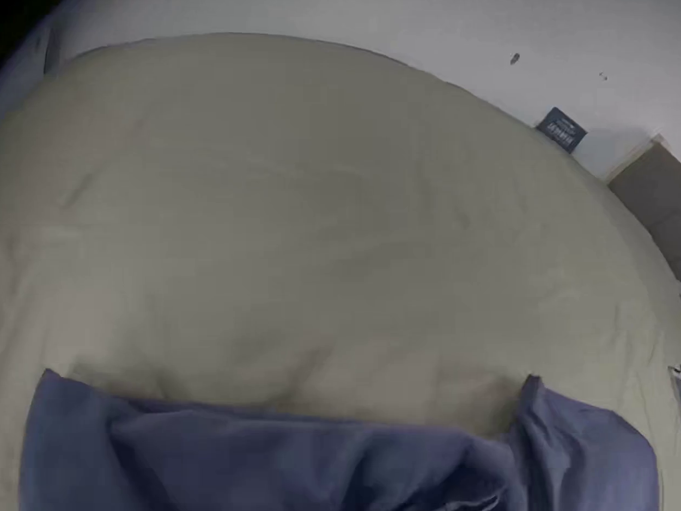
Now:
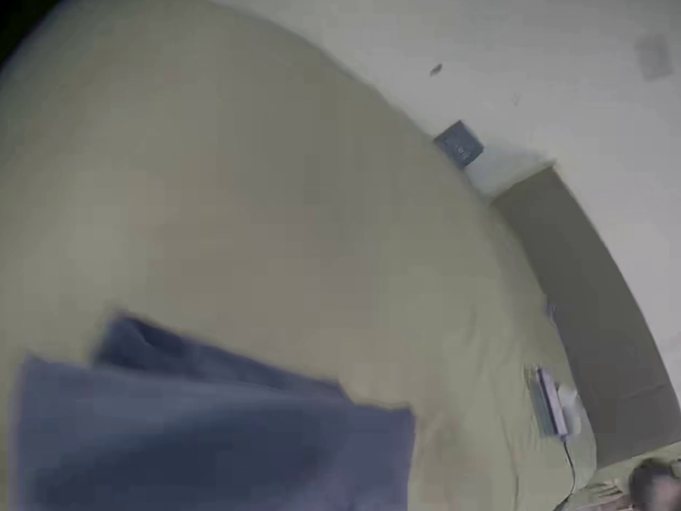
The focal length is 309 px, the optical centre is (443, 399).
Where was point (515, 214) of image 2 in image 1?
[633, 198]
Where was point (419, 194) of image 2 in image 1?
[537, 183]
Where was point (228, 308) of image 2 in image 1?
[355, 316]
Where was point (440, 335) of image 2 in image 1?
[585, 333]
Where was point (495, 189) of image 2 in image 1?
[608, 173]
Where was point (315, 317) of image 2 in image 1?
[453, 321]
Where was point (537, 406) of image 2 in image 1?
out of view
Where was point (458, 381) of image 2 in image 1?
[606, 384]
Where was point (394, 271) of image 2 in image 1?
[529, 266]
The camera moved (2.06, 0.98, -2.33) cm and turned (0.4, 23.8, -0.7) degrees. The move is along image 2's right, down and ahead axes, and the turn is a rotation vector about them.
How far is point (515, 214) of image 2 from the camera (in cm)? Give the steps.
Same point in image 1: (633, 198)
Lens distortion: too large to triangulate
Depth by eye: about 102.7 cm
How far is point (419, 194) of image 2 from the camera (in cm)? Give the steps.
Same point in image 1: (537, 183)
Lens distortion: too large to triangulate
Depth by eye: about 47.9 cm
